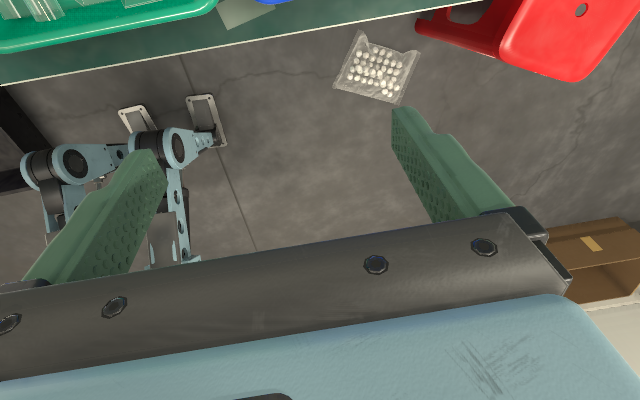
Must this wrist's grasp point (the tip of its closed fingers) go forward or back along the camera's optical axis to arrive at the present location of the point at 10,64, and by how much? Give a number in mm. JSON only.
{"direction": "forward", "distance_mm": 155}

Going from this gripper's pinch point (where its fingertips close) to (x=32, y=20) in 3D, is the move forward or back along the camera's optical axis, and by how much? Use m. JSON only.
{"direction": "forward", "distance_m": 0.123}

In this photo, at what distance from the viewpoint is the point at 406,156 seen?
0.13m

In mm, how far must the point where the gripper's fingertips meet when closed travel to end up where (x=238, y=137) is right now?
1094

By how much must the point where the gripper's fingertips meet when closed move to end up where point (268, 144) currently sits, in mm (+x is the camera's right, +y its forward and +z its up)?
(-174, 1067, 185)

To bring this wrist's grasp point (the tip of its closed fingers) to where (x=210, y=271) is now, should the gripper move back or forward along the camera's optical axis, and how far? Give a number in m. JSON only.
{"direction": "back", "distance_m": 0.084}

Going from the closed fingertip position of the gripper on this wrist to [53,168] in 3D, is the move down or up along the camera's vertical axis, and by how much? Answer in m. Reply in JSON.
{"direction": "up", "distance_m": 0.042}

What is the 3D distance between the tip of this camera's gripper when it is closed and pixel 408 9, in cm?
24.8

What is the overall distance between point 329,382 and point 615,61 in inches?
63.35

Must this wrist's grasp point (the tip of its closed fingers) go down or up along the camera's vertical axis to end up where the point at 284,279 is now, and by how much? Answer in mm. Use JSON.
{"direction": "down", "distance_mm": 40}

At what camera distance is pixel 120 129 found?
1124 millimetres

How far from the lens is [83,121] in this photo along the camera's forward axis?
109.4cm

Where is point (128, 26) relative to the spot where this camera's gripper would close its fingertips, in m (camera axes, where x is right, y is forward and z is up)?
(-0.133, 0.110, 0.115)

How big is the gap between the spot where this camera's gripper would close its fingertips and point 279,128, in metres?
1.07

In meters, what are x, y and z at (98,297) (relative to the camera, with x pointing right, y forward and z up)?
(-0.044, 0.064, -0.019)

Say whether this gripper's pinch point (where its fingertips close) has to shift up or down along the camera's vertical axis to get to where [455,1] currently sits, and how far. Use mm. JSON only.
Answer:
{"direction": "up", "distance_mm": 166}

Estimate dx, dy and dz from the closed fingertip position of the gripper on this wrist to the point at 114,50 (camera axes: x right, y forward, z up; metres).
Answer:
(-0.175, 0.156, 0.118)

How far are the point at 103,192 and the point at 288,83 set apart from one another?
3.415 feet

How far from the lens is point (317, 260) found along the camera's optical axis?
0.06m

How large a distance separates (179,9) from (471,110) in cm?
118.9
